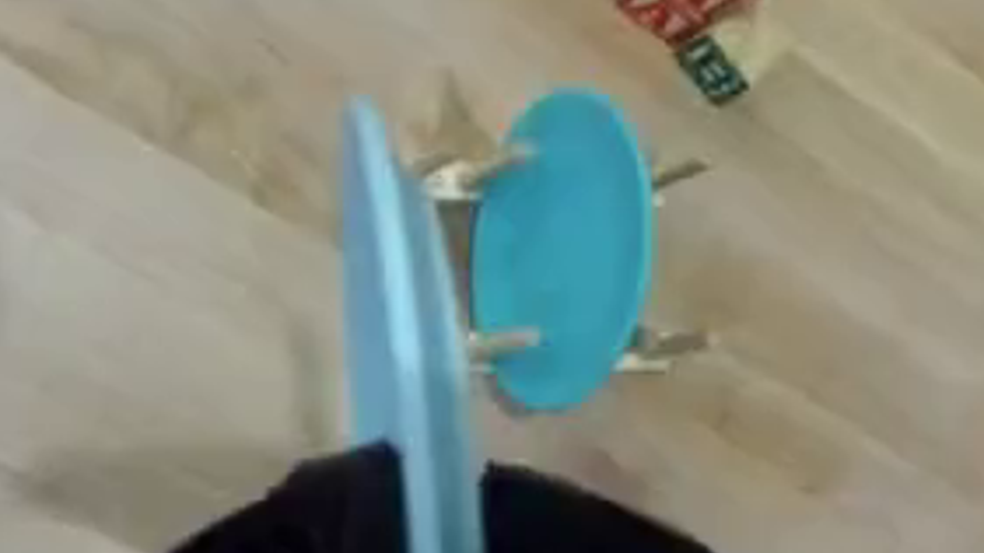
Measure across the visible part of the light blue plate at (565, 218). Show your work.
True size ≈ 11.2 cm
Edges: (563, 92), (563, 407)
Apparent size = 407 − 92 = 315 px
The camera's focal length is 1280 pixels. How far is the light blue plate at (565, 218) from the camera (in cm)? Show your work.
Distance = focal length × true size / apparent size = 1280 × 11.2 / 315 = 45.5 cm
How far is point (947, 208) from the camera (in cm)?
59.7
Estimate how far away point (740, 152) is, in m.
0.561
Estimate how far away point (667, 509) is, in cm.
54.3
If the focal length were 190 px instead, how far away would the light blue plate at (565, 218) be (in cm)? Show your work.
Distance = focal length × true size / apparent size = 190 × 11.2 / 315 = 6.8 cm
